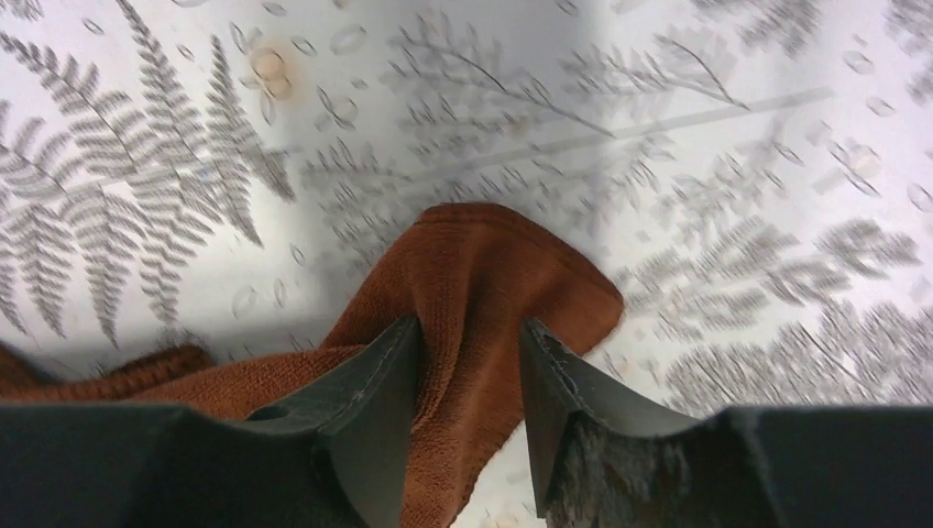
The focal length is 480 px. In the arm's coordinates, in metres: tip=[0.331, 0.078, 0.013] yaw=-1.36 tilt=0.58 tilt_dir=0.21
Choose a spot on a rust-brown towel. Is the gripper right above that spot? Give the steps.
Rust-brown towel: at (478, 270)
Going straight down, the gripper lands at: (467, 325)
Error right in the image ≈ 0.004 m
Error up in the image ≈ 0.018 m
Image right, in the arm's axes = (cos(yaw), sin(yaw)) = (cos(-1.36), sin(-1.36)) = (0.209, -0.978)
Image up, in the arm's axes = (-sin(yaw), cos(yaw)) = (0.978, 0.209)
Move = error right × image right + error up × image up = 0.004 × (0.209, -0.978) + 0.018 × (0.978, 0.209) = (0.018, 0.000) m
New position = tip + move = (0.331, 0.078) + (0.018, 0.000) = (0.349, 0.078) m
Distance to move = √(0.018² + 0.000²) = 0.018 m
Lined up (within 0.02 m)? 0.018 < 0.02, so yes
